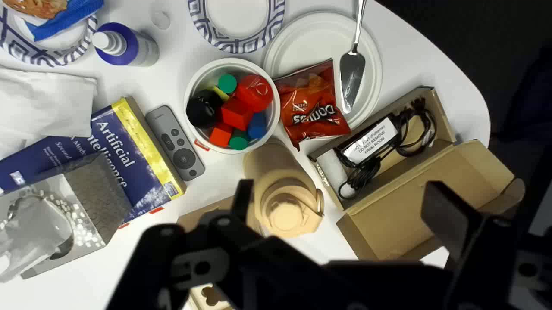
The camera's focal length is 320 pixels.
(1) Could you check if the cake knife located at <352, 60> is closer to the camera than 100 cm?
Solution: yep
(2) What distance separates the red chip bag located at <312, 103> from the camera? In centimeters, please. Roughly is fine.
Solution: Looks like 53 cm.
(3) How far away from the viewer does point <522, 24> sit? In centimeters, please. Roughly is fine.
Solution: Around 132 cm.
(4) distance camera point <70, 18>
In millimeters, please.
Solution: It's 470 mm away.
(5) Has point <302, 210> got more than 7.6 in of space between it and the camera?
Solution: yep
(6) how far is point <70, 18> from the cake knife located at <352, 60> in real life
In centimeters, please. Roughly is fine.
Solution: About 45 cm apart.
